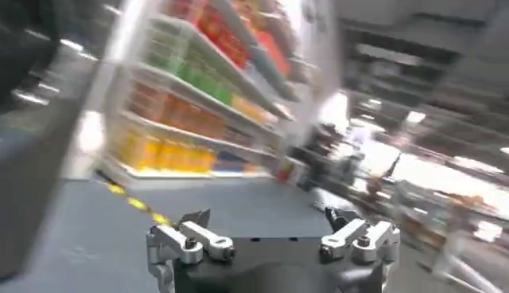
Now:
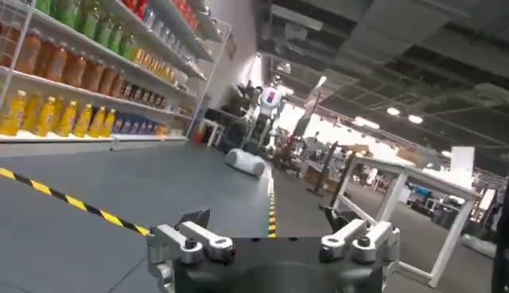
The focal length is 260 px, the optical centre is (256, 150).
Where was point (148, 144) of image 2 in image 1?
[239, 180]
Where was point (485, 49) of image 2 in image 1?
out of view
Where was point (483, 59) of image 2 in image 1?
out of view
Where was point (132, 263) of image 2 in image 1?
out of view
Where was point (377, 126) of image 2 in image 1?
[492, 170]
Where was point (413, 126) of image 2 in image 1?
out of view
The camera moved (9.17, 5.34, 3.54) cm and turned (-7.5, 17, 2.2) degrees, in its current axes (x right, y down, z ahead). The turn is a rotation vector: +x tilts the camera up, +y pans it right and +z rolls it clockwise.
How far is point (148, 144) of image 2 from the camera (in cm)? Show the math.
In image 1: (239, 180)
Lens distortion: small
Without the rotation = (239, 180) rotated by (7.5, -17, -2.2) degrees = (158, 149)
Parallax in x = 158 - 148 = 10 px
Pixels from centre = 158 - 256 = -98 px
Depth = (focal length × move right - pixels from centre × move ahead) / parallax = (260 × 9.17 - (-98) × 3.54) / 10 = (2384.2 - (-346.92)) / 10 = 2731.12 / 10 = 273.1 cm
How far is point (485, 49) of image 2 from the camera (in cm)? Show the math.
In image 1: out of view, so can't triangulate
Depth ≈ 333.2 cm
